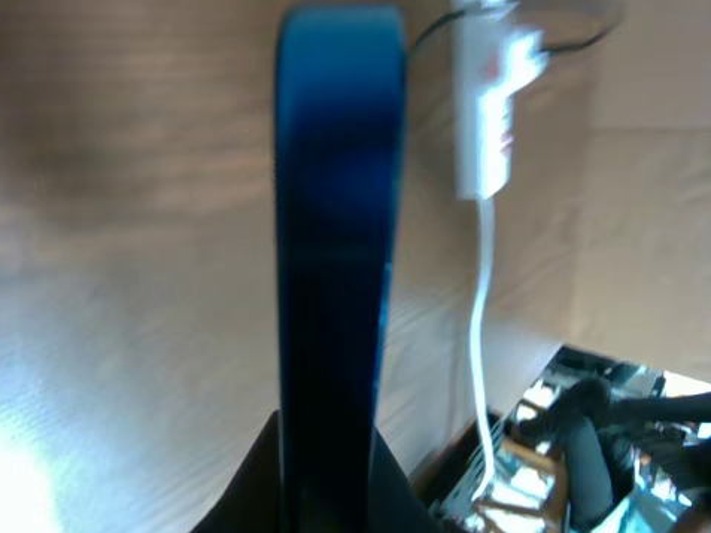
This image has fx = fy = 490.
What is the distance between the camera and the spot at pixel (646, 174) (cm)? About 78.7 centimeters.
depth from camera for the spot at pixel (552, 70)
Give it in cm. About 63.6 centimeters.
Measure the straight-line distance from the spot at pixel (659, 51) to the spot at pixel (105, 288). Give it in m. About 0.810 meters.
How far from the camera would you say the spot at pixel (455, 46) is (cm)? About 43.9 centimeters.
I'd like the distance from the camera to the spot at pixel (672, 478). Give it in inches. About 10.1 inches.
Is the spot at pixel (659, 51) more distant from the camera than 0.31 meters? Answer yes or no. Yes.
